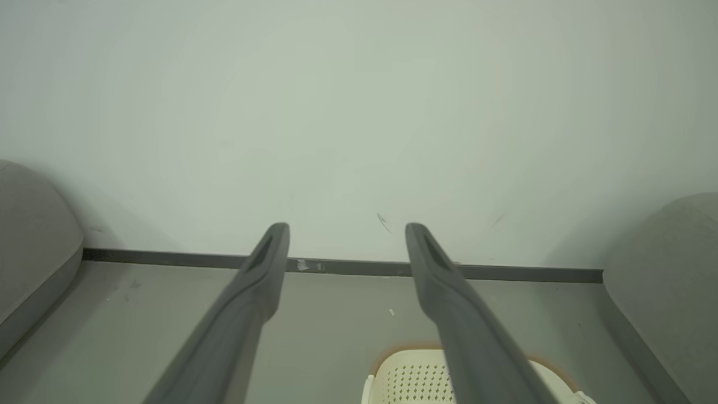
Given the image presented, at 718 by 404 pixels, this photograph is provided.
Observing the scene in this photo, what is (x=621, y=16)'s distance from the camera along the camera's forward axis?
44.7cm

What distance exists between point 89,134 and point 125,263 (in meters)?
0.385

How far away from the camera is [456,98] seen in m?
0.537

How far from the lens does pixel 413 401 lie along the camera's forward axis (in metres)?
0.505

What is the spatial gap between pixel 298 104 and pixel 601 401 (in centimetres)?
81.2

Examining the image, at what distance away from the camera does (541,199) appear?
0.646 m

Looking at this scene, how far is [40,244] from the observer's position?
59.8 centimetres

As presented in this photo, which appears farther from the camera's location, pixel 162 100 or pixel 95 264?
pixel 95 264

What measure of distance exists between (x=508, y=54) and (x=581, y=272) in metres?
0.614

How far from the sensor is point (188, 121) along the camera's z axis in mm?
584

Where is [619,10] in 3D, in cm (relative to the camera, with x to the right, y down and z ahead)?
(40.9, -30.2, 44.3)

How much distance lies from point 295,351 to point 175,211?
1.494ft

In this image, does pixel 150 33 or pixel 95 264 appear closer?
pixel 150 33

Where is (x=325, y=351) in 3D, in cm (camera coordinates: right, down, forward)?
(-7.0, 31.9, 60.2)

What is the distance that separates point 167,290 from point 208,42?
0.604 m

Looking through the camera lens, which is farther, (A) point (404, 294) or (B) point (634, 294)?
(A) point (404, 294)

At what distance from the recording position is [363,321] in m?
0.669

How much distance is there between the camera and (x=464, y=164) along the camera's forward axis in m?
0.609

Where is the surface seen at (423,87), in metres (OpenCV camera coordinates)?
(0.117, -0.205, 0.529)

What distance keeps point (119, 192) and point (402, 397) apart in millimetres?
788

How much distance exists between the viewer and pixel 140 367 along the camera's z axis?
1.831 feet
